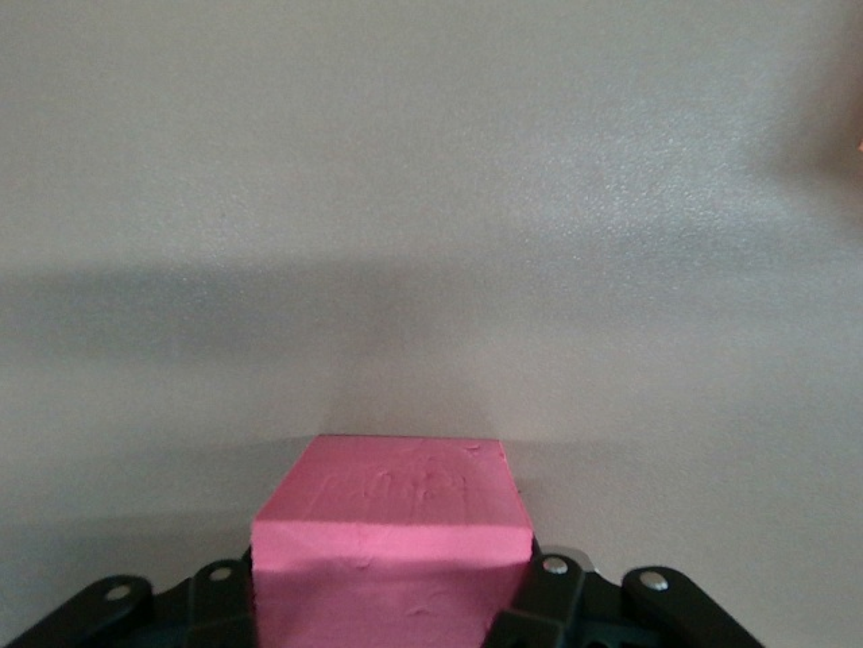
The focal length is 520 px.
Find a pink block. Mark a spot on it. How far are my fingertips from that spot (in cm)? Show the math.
Where the fingertips would meet: at (400, 516), depth ≈ 16.4 cm
Pink block: at (391, 540), depth ≈ 10.7 cm
Ahead = object depth - fingertip depth = 10.7 - 16.4 = -5.7 cm
Right of the fingertips ≈ 0.2 cm
Down from the fingertips ≈ -1.6 cm
Total distance = sqrt(ahead^2 + right^2 + down^2) = sqrt((-5.7)^2 + 0.2^2 + (-1.6)^2) = 5.9 cm
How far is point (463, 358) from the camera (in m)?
0.164
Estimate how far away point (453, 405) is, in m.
0.166
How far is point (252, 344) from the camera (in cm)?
16.5
